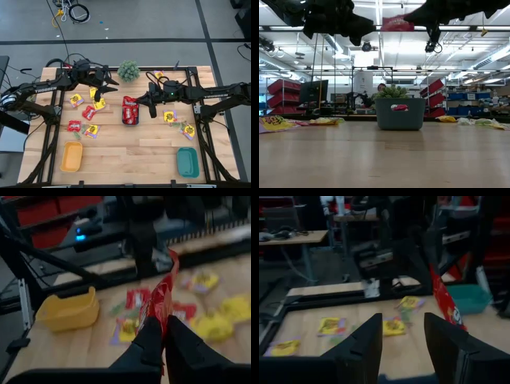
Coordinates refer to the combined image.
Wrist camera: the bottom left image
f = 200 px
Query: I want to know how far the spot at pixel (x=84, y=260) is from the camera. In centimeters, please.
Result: 87.9 cm
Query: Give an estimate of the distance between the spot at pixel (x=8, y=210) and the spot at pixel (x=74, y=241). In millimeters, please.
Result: 2253 mm
